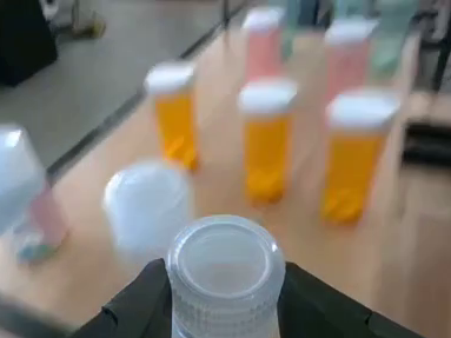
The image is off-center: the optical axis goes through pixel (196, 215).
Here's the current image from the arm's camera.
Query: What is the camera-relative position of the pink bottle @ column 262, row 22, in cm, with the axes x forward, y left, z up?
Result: (26.8, -4.7, 13.6)
